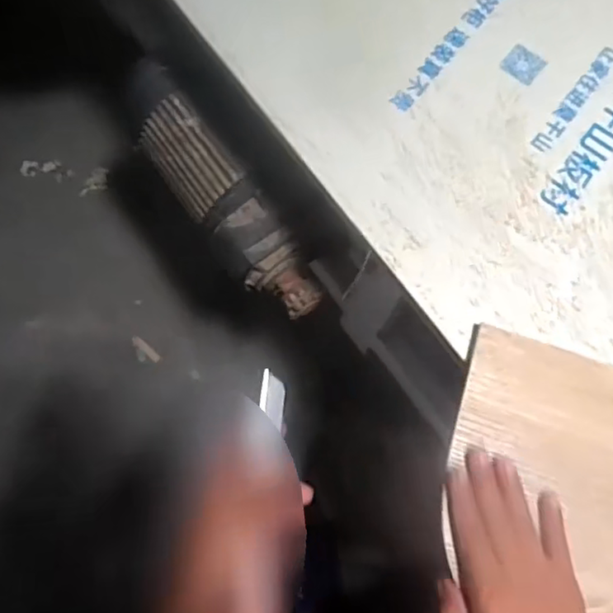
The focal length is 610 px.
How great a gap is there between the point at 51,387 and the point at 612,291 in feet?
3.586

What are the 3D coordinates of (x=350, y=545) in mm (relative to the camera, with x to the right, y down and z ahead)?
(82, 448, 1160)

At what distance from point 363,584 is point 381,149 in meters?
0.875

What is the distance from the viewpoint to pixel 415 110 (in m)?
0.554

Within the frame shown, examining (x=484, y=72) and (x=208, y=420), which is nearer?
(x=484, y=72)

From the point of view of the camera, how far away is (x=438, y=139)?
0.548 metres

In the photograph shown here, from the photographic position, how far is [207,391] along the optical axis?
1245 mm

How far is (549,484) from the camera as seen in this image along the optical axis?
0.461m

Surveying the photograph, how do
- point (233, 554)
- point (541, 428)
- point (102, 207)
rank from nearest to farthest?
1. point (233, 554)
2. point (541, 428)
3. point (102, 207)

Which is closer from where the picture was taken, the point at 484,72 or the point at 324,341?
the point at 484,72

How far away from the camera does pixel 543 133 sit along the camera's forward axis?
0.552 metres

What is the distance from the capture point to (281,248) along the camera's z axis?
725 millimetres

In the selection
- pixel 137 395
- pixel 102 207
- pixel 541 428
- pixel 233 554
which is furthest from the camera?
pixel 102 207

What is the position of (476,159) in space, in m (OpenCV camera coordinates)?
(0.151, -0.131, 0.542)

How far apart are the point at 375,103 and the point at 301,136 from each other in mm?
77

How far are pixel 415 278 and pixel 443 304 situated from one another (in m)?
0.032

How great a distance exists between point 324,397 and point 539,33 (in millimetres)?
812

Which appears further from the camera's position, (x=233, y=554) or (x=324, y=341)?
(x=324, y=341)

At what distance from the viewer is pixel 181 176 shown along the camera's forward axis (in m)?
0.748

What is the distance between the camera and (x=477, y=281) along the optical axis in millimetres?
512

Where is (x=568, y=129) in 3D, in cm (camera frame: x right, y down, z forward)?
(23.7, -16.1, 55.4)

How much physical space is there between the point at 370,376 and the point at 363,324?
14.1cm

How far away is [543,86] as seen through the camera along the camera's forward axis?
1.858 ft
